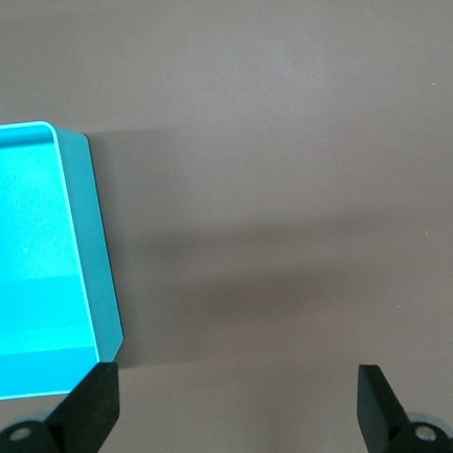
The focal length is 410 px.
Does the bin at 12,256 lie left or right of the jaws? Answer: Left
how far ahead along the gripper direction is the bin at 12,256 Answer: 328 millimeters
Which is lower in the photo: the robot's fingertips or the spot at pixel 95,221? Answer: The robot's fingertips
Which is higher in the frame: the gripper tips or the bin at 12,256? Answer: The bin at 12,256
